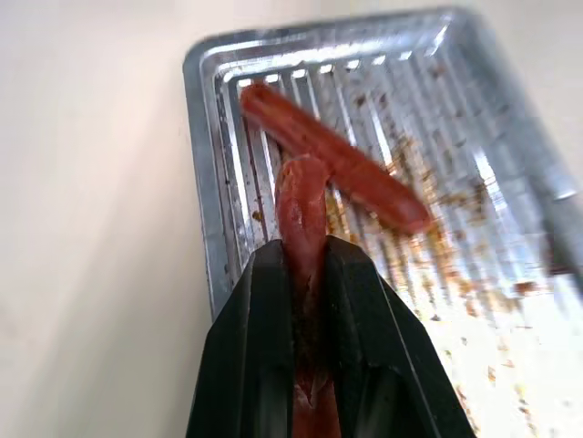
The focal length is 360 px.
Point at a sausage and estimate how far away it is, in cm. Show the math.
Location: (357, 175)
Edges: (243, 91), (427, 228)
Apparent size = sqrt((427 - 243)^2 + (228 - 91)^2) = 229 px
Real size ≈ 9.3 cm
Depth = focal length * real size / apparent size = 360 * 9.3 / 229 = 14.6 cm
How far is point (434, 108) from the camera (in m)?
0.160
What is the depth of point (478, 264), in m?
0.137
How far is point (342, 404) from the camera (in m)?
0.066
